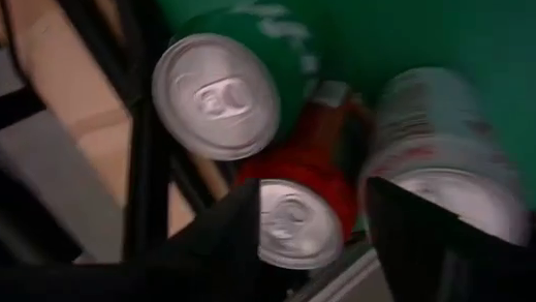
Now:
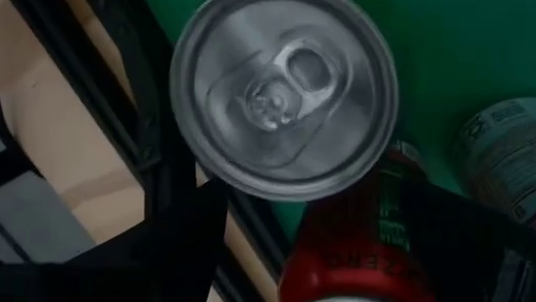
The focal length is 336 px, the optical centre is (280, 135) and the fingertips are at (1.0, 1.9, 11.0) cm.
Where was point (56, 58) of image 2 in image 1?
[62, 10]
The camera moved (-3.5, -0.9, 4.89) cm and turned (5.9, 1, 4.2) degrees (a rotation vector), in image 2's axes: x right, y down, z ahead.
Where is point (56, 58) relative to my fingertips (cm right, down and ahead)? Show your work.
Same point in image 1: (62, 10)
Lens distortion: small
Without the rotation = (62, 10) rotated by (-5.9, -1, -4.2) degrees = (53, 63)
Parallax in y = 63 - 58 = 5 px, too small to triangulate
Estimated depth ≈ 21.9 cm
Right of the camera ≈ -14.8 cm
Down from the camera ≈ -5.1 cm
Offset = (right, down, depth) - fingertips = (-14.8, -5.1, 21.9) - (1.0, 1.9, 11.0) = (-15.8, -7.0, 10.9) cm
If I closed now, would that point be between the fingertips? no
